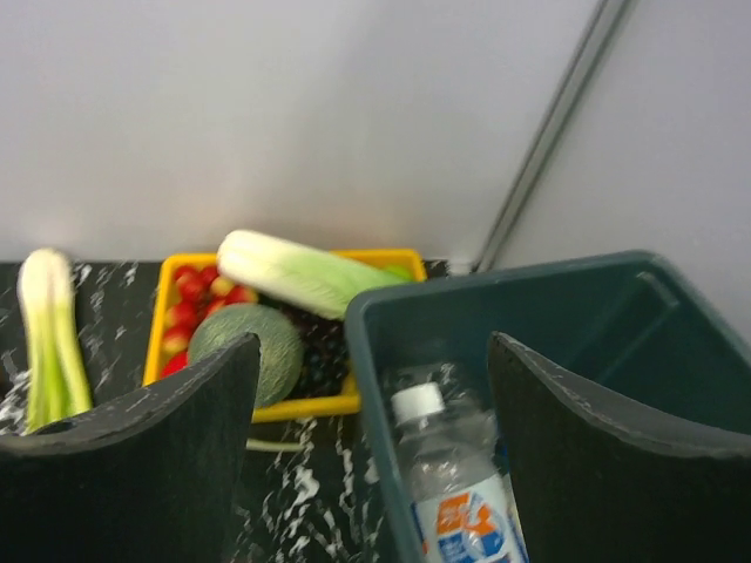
Operator: To get farther from the bottle at pixel [465, 524], which way should the gripper slide sideways in the camera's view, left or right?
Robot: Left.
Operator: If the arm reached for the image centre instead of the bin at pixel [616, 317], which way would it be off from the bin at pixel [616, 317], left or right?
Robot: Left.
Operator: If the gripper must move toward the bottle at pixel [465, 524], should it shift left or right in the camera image?
Robot: Right.
Operator: In a coordinate system for this image where y increases upward, would the bottle at pixel [465, 524] get a lower y value than the white cap at pixel [418, 401]?
Robot: Yes.
